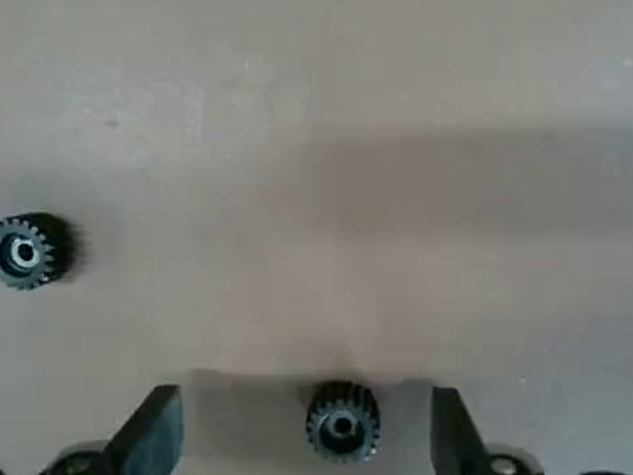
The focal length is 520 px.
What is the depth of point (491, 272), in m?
0.148
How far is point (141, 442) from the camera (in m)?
0.115
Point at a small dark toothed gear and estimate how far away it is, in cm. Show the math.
Position in the image: (343, 417)
Edge pixels: (343, 381), (343, 462)
Span in the image = 462 - 381 = 81 px
True span: about 2.3 cm
Depth = focal length * true span / span in the image = 520 * 2.3 / 81 = 14.8 cm
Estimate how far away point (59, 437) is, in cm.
16.7
